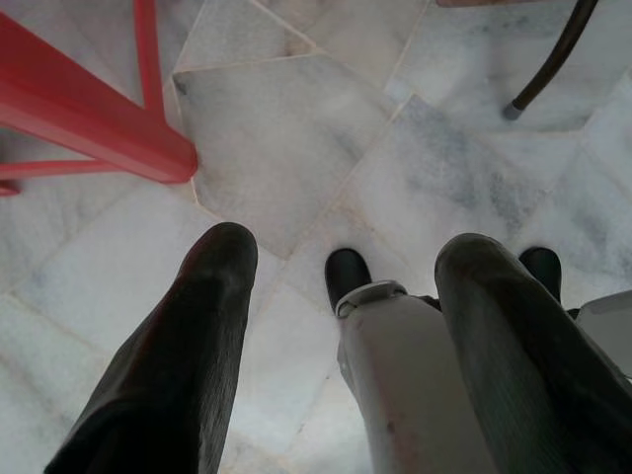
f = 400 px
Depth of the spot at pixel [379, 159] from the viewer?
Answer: Its depth is about 25 in.
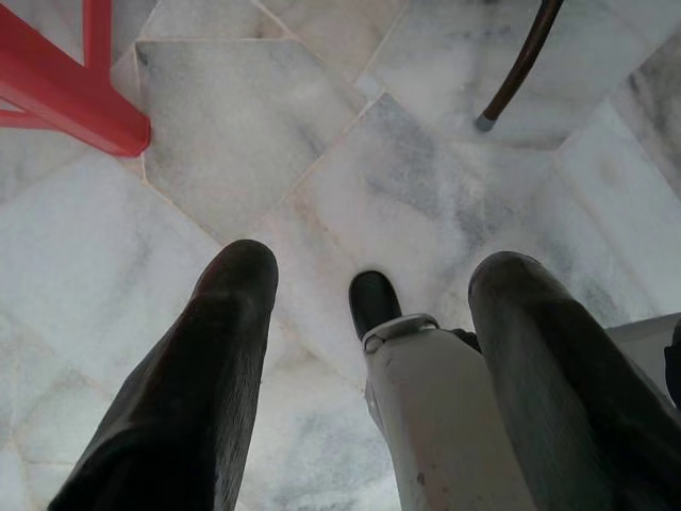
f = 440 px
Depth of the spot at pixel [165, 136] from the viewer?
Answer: Its depth is about 25 in.
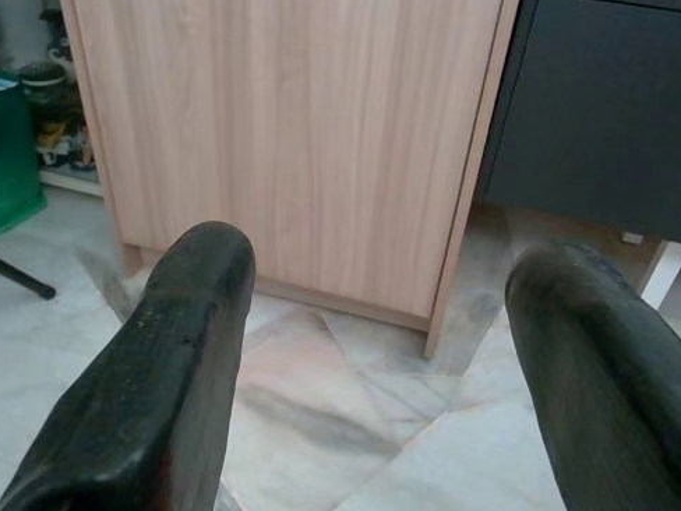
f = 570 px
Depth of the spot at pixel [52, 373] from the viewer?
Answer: Its depth is about 34 in.
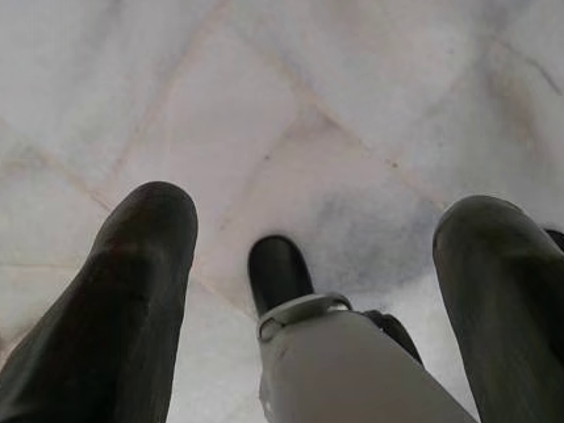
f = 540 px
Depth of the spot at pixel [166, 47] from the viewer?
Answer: Its depth is about 25 in.
